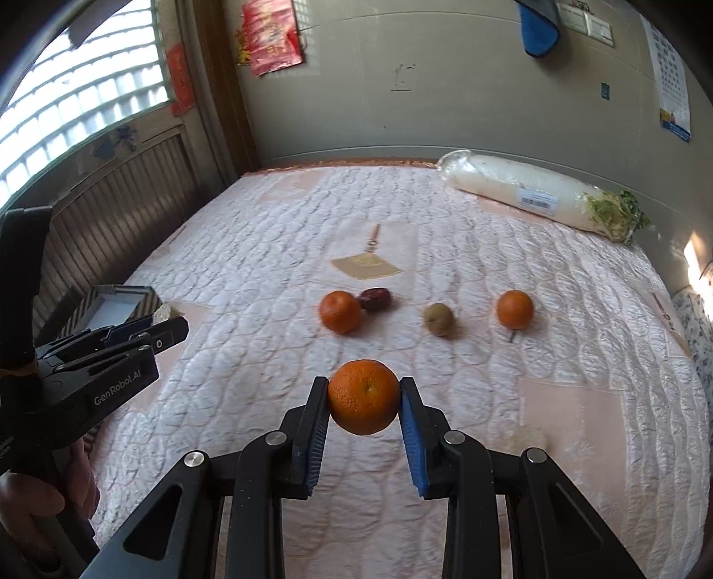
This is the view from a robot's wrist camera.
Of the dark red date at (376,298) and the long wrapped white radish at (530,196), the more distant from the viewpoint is the long wrapped white radish.
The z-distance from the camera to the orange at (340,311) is 8.2 in.
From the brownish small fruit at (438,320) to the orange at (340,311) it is 2.9 in.
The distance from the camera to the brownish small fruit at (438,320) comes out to 7.8 in.
